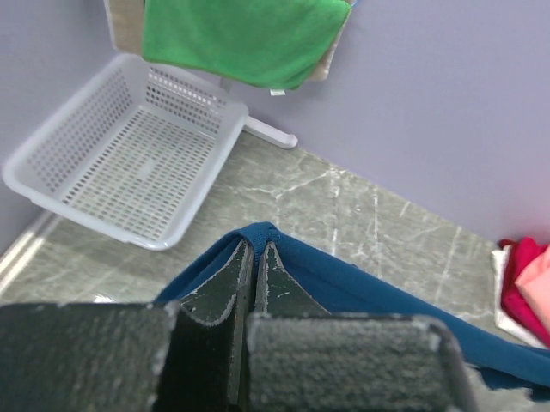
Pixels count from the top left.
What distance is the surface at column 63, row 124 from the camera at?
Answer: 0.523 metres
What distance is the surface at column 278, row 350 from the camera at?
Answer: 0.031 metres
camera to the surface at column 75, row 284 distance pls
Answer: 0.511 metres
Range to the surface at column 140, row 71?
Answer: 0.658 metres
